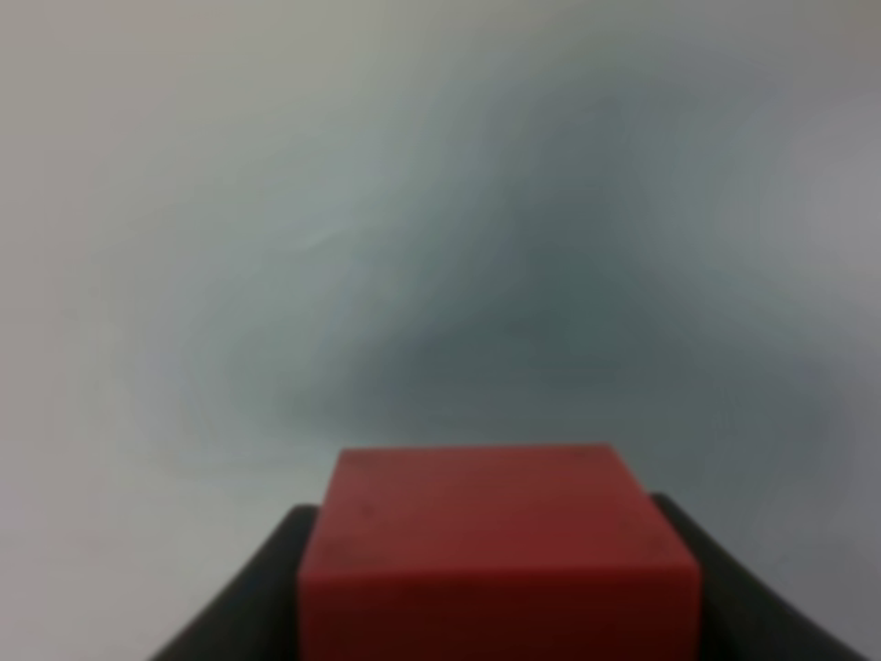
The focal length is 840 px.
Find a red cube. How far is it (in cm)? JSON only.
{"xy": [450, 554], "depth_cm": 10.3}
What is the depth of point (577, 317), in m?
0.21
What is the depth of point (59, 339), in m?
0.22
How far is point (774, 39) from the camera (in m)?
0.20
